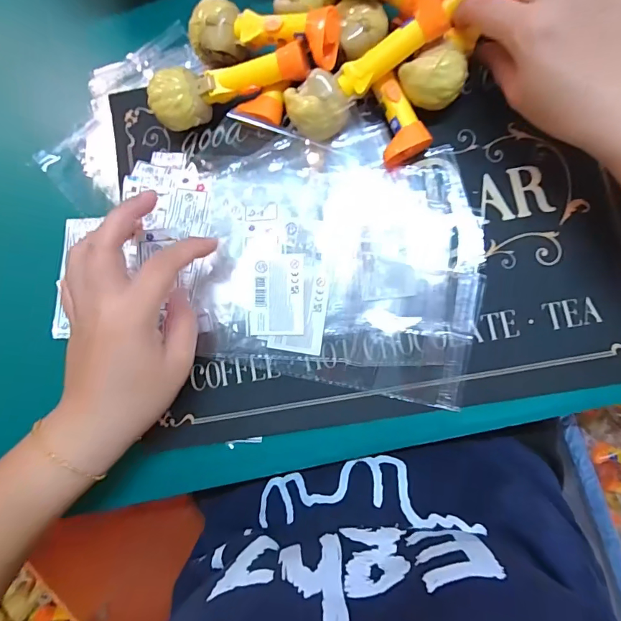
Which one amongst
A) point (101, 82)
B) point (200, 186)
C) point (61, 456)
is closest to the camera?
point (61, 456)

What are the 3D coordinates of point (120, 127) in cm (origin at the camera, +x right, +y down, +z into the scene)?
(-16.3, -15.7, 35.4)

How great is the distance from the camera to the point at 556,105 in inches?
9.64

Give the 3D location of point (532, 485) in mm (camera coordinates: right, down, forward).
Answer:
(195, 153, 368)

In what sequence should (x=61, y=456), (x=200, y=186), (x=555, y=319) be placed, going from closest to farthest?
(x=61, y=456) → (x=555, y=319) → (x=200, y=186)

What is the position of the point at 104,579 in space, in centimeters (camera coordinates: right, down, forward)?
(-25.9, 33.8, 54.3)

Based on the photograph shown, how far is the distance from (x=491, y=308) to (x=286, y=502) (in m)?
0.22

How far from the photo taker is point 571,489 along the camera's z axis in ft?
1.95

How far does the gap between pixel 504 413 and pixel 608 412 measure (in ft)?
1.58

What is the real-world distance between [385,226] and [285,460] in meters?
0.19

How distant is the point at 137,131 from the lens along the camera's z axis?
351 millimetres

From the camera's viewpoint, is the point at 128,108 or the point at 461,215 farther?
the point at 128,108

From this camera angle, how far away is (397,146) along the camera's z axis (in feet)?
0.99

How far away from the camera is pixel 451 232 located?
0.994 ft

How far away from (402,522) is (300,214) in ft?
0.76

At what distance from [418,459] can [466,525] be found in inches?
2.28

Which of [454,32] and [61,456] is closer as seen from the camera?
[61,456]

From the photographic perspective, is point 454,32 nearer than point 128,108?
Yes

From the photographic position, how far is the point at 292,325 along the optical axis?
12.11 inches

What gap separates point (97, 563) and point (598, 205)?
0.66 metres

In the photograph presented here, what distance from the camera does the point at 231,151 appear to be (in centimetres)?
33.5

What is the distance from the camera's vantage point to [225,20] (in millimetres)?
312

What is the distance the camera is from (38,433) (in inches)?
10.40
